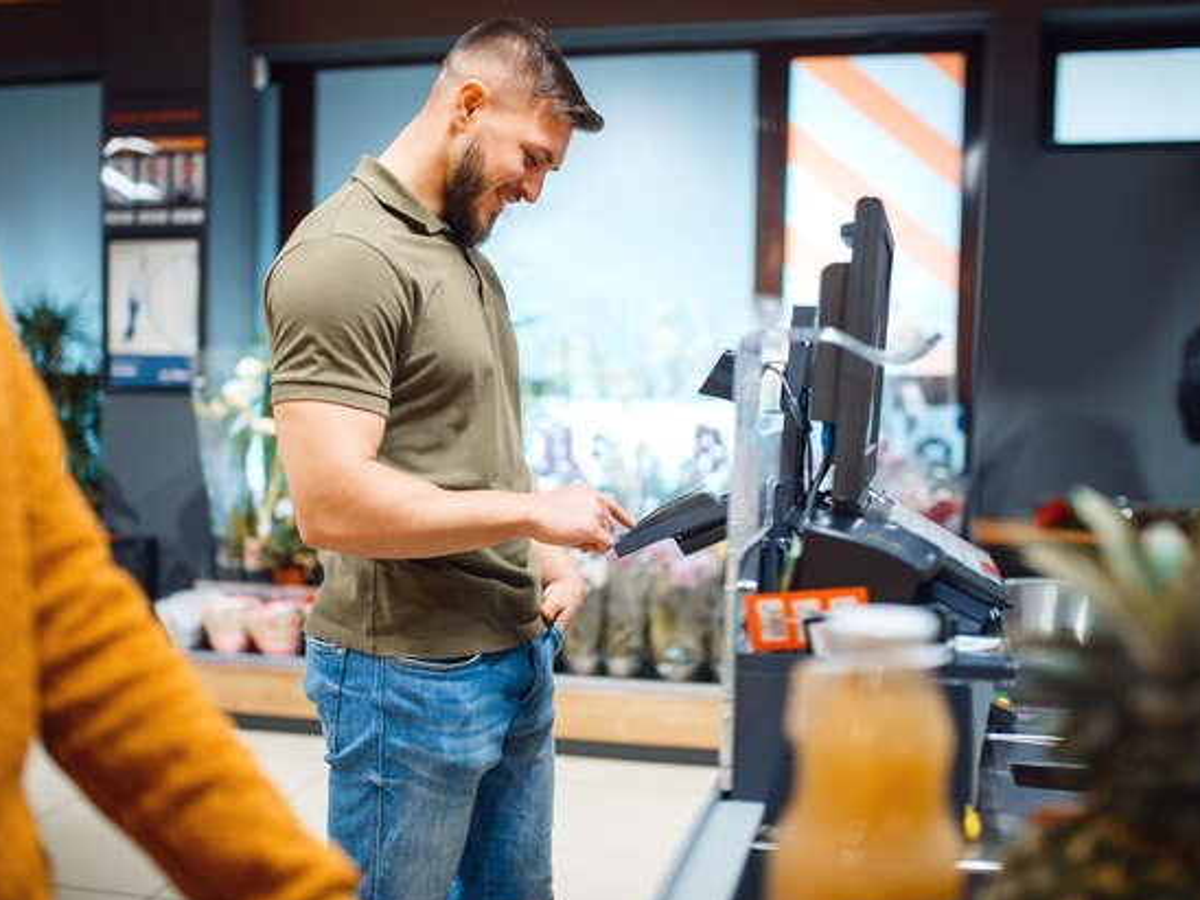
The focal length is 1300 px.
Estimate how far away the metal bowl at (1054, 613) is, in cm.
251.6
